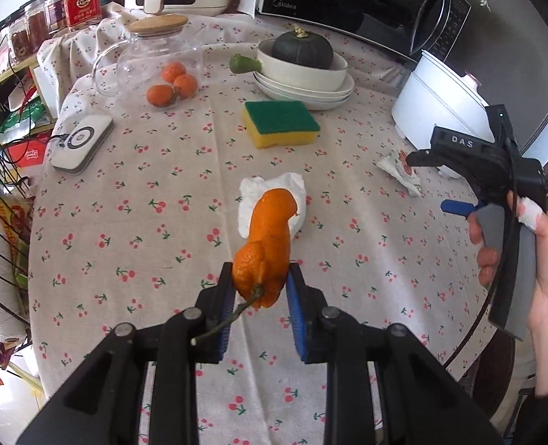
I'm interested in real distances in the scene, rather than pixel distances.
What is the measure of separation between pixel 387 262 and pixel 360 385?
0.205 meters

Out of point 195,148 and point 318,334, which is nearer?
point 318,334

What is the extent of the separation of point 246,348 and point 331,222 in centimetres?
15.1

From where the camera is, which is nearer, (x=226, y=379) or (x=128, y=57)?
(x=226, y=379)

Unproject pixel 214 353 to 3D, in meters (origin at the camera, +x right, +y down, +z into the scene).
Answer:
(-0.019, 0.044, 0.065)

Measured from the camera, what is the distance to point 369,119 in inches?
14.42

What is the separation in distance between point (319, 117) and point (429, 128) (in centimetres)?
20.2

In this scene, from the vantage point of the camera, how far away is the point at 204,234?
0.655 feet

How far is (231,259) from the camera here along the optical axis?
195 millimetres

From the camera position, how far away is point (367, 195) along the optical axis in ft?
0.850

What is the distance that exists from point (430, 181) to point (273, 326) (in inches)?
13.73

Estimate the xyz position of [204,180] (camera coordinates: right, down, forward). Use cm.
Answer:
(-7.1, -4.3, 22.5)

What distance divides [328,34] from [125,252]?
19.21 inches

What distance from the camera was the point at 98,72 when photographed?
26.0cm

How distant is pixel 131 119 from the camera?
0.243 metres

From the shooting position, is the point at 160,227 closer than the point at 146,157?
Yes

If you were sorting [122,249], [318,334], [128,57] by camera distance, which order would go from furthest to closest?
1. [128,57]
2. [122,249]
3. [318,334]

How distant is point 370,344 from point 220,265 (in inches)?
5.80

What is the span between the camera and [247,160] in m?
0.251

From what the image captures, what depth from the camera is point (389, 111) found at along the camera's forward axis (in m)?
0.415

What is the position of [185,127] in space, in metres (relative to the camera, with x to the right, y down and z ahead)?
(-0.111, -0.120, 0.256)

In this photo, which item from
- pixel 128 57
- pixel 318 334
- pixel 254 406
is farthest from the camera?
pixel 128 57

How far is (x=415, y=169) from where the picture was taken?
328 millimetres
